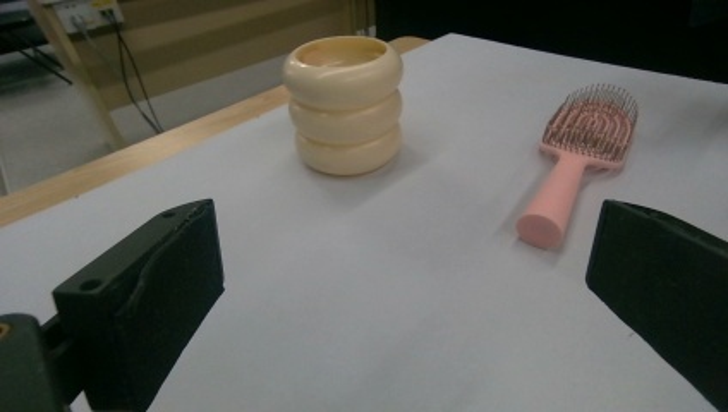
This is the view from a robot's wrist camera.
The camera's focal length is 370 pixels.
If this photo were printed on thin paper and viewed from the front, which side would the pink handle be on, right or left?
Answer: right
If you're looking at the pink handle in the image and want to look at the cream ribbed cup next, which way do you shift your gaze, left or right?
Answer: left
